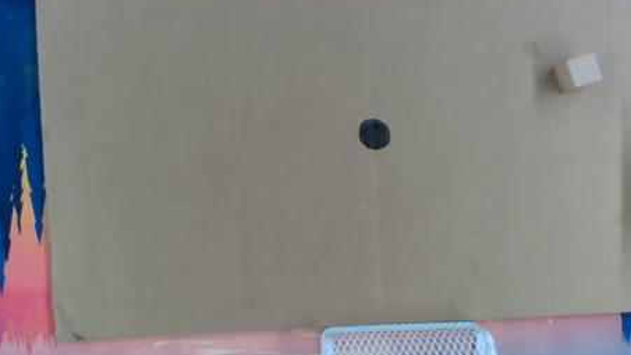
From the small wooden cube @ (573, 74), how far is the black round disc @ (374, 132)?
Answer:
13.6 cm.
